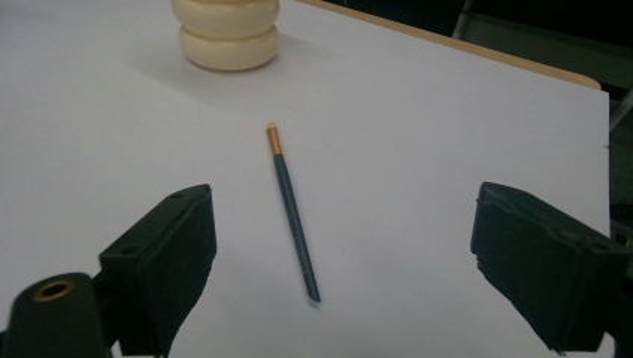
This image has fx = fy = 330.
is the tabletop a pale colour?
yes, the tabletop is a pale whitish colour.
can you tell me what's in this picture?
a thin dark stick with a gold-coloured end lies on a pale table between two black gripper jaws, with part of a rounded, cream-coloured object behind it.
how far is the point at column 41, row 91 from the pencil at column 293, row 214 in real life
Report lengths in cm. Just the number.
25.6
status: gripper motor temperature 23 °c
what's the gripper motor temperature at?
the gripper motor is at 23 °c.
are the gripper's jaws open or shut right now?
wide open
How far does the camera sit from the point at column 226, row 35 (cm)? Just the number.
29.8
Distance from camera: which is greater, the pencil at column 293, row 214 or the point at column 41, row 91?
point at column 41, row 91
